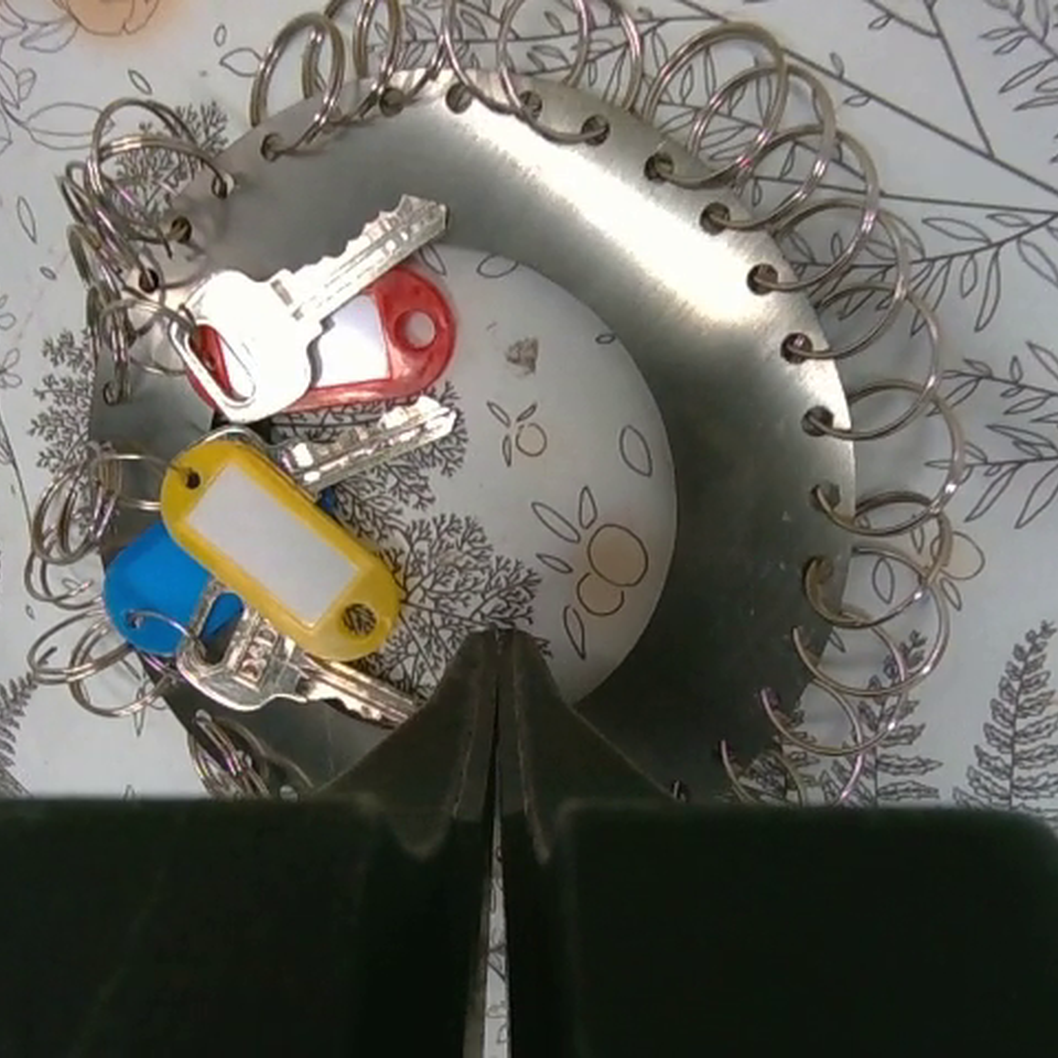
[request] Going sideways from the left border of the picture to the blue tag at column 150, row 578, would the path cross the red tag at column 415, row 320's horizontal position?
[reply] no
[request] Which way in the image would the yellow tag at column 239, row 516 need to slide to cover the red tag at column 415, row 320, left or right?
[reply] right
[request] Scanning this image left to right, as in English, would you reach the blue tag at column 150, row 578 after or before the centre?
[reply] before
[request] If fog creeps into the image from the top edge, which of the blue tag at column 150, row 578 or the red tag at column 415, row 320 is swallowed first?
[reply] the red tag
